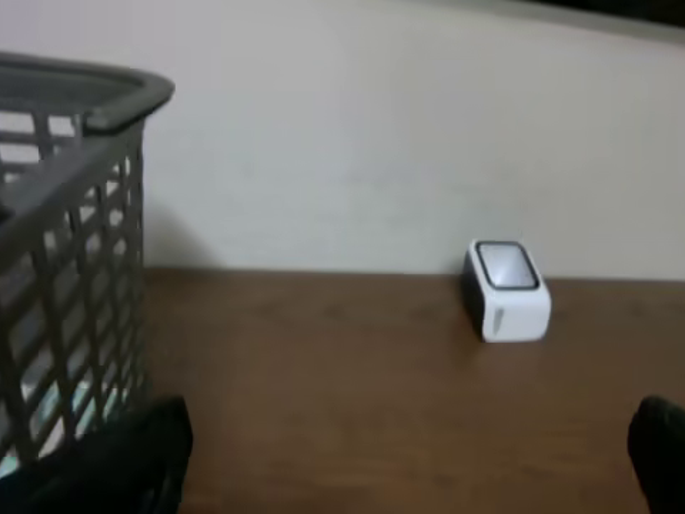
how far is the basket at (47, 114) in front of gripper along the direction its pointing
I need it in centimeters. Digits only.
=> 27.4
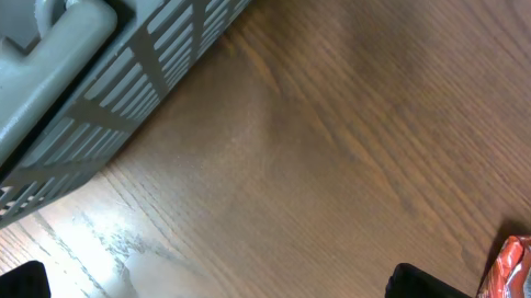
how far is the red-orange snack wrapper in front of gripper along the direction its pointing
I need it in centimeters. Digits only.
=> 16.7
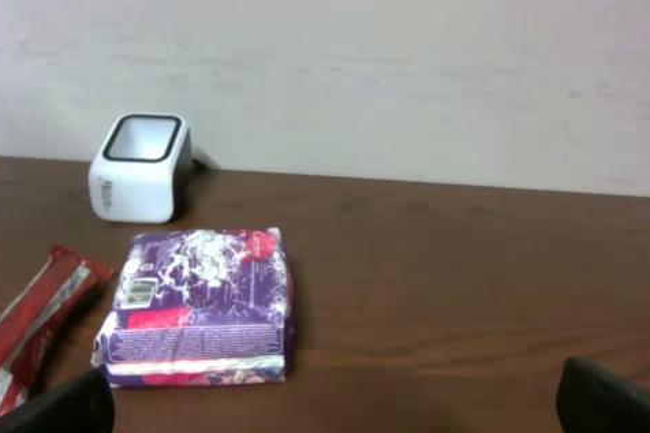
how far is the white barcode scanner in front of gripper along the direction its pointing
I need it in centimeters. Digits only.
=> 37.4
